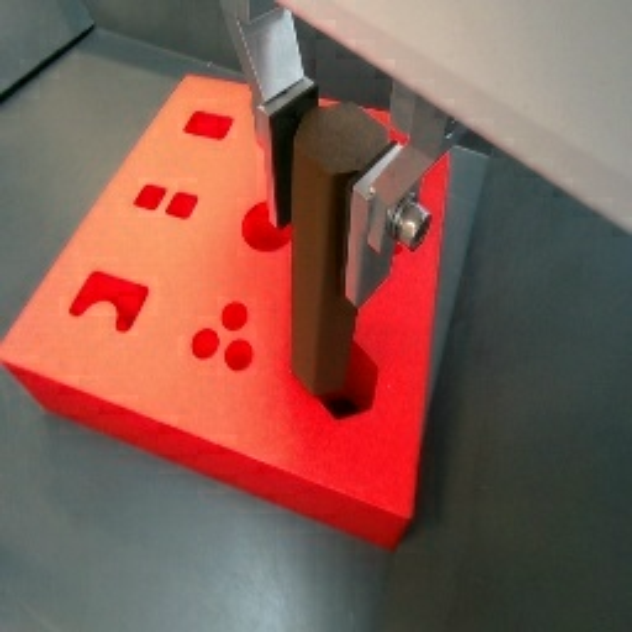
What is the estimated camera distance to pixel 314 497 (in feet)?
0.626

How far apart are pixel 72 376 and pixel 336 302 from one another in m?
0.148

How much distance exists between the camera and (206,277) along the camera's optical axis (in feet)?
0.763

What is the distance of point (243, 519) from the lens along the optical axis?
0.217m

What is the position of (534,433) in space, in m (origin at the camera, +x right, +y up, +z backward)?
(0.105, -0.041, -0.179)

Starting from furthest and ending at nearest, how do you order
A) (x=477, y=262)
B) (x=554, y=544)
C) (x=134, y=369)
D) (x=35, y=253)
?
(x=35, y=253), (x=477, y=262), (x=134, y=369), (x=554, y=544)

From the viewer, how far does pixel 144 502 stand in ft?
0.730

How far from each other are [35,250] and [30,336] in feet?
0.425

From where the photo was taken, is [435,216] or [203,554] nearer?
[203,554]

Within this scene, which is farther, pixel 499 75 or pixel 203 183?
pixel 203 183

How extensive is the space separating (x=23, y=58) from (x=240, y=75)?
0.809 feet

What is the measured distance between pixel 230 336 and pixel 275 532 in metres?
0.085

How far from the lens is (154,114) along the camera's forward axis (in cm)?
39.8

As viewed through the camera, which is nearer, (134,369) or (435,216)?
(134,369)

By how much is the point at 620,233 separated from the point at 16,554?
0.352 metres

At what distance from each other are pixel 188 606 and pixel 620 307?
0.240 m

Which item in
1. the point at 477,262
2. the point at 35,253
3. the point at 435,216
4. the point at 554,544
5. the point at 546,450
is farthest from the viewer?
the point at 35,253

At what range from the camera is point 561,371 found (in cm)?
18.5

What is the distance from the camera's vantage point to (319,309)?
0.513 feet

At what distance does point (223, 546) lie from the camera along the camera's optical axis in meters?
0.211

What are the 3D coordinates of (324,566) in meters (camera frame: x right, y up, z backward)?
(0.008, -0.101, -0.206)

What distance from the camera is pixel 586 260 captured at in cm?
20.8

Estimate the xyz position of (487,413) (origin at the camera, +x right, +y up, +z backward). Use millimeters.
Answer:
(95, -39, -205)
